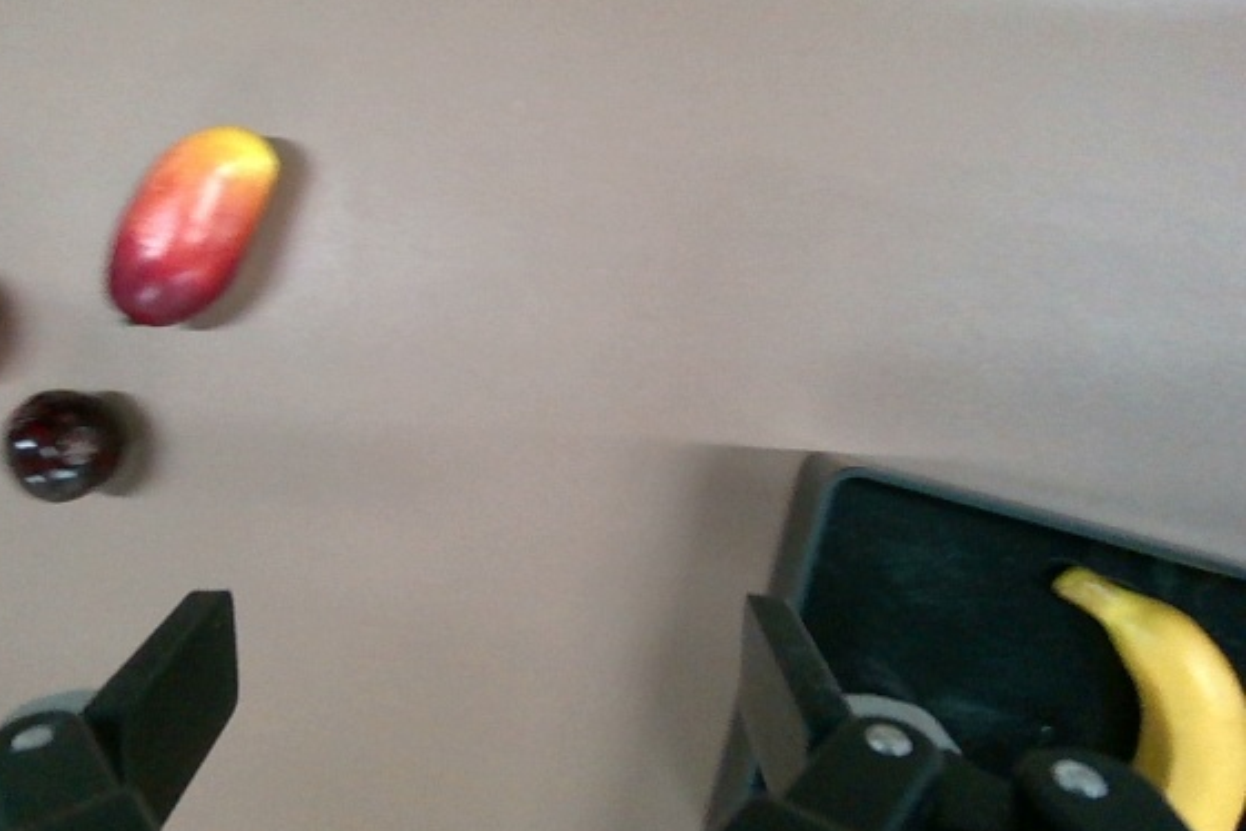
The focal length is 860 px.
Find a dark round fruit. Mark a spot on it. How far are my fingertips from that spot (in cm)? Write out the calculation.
Where the fingertips would meet: pixel (488, 639), depth ≈ 16.4 cm
Dark round fruit: pixel (63, 438), depth ≈ 46.0 cm
Ahead = object depth - fingertip depth = 46.0 - 16.4 = 29.6 cm
Right of the fingertips ≈ -24.7 cm
Down from the fingertips ≈ 0.5 cm
Distance = √(ahead² + right² + down²) = √(29.6² + (-24.7)² + 0.5²) = 38.6 cm
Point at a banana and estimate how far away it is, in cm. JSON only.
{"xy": [1189, 758], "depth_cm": 39.5}
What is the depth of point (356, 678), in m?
0.488
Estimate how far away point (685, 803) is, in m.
0.462
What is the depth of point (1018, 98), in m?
0.435
